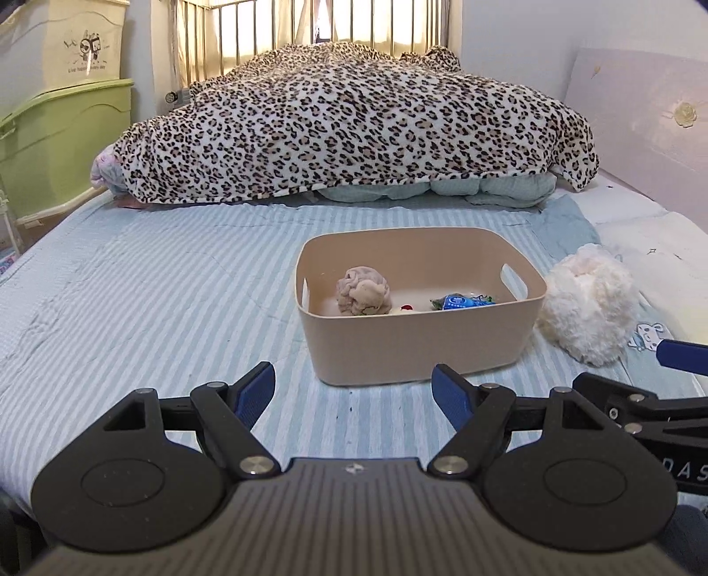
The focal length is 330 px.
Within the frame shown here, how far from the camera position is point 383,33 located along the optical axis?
1.55 metres

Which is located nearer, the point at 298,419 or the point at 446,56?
the point at 298,419

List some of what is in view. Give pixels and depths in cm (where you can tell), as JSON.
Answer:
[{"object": "white plush toy", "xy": [588, 305], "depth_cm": 36.8}, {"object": "balled pinkish cloth", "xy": [363, 295], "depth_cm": 43.3}, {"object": "blue packet", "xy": [465, 302]}, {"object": "leopard-print blanket", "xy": [354, 132], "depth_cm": 72.4}, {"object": "beige plastic bin", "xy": [421, 341], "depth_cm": 33.2}]

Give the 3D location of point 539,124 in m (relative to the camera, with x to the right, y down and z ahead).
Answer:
(0.470, -0.419, 0.676)

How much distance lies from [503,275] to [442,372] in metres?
0.39

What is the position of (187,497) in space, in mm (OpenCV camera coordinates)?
(-31, 38, 46)

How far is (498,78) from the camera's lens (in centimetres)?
115.9

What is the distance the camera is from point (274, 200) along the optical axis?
84.2 cm

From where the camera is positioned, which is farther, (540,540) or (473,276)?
(473,276)

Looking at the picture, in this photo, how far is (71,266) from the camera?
579mm

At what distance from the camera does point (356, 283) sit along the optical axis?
17.53 inches

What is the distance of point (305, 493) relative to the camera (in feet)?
0.17

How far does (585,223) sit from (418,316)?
665 millimetres

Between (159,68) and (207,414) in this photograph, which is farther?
(159,68)

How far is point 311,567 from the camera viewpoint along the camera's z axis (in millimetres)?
35

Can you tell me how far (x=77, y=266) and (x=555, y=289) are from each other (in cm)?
95.1

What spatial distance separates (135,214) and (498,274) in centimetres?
95.5

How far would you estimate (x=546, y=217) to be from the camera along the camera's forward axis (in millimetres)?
767
